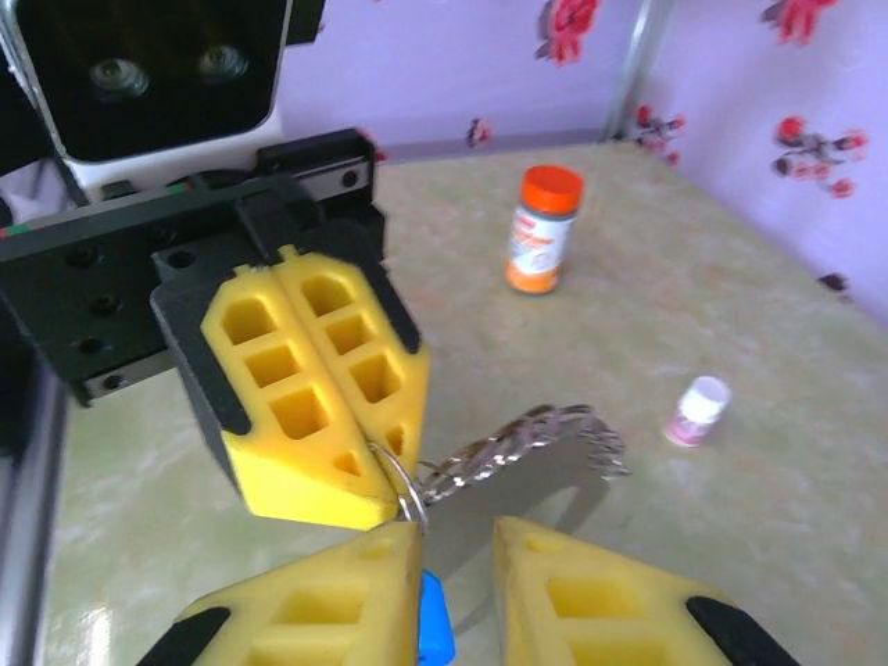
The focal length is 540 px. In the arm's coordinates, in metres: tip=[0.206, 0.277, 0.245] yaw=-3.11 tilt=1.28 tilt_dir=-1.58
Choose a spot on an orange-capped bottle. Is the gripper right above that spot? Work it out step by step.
Orange-capped bottle: pixel (541, 228)
Going straight down, the gripper lands: below the image
Error right in the image ≈ 0.095 m
Error up in the image ≈ 0.355 m
Image right, in the arm's axes = (cos(yaw), sin(yaw)) = (cos(-3.11), sin(-3.11)) = (-1.000, -0.032)
Image up, in the arm's axes = (-sin(yaw), cos(yaw)) = (0.032, -1.000)
Move = error right × image right + error up × image up = 0.095 × (-1.000, -0.032) + 0.355 × (0.032, -1.000) = (-0.084, -0.358) m
New position = tip + move = (0.206, 0.277) + (-0.084, -0.358) = (0.122, -0.081) m
Length of the move = √((-0.084)² + (-0.358)²) = 0.368 m
Lined up (within 0.02 m)? 0.368 ≥ 0.02, so no
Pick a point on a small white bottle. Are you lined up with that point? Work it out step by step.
Small white bottle: pixel (698, 410)
Going straight down, the gripper lands: below the image
Error right in the image ≈ 0.195 m
Error up in the image ≈ 0.199 m
Image right, in the arm's axes = (cos(yaw), sin(yaw)) = (cos(-3.11), sin(-3.11)) = (-1.000, -0.032)
Image up, in the arm's axes = (-sin(yaw), cos(yaw)) = (0.032, -1.000)
Move = error right × image right + error up × image up = 0.195 × (-1.000, -0.032) + 0.199 × (0.032, -1.000) = (-0.189, -0.205) m
New position = tip + move = (0.206, 0.277) + (-0.189, -0.205) = (0.017, 0.072) m
Length of the move = √((-0.189)² + (-0.205)²) = 0.279 m
Lined up (within 0.02 m)? 0.279 ≥ 0.02, so no
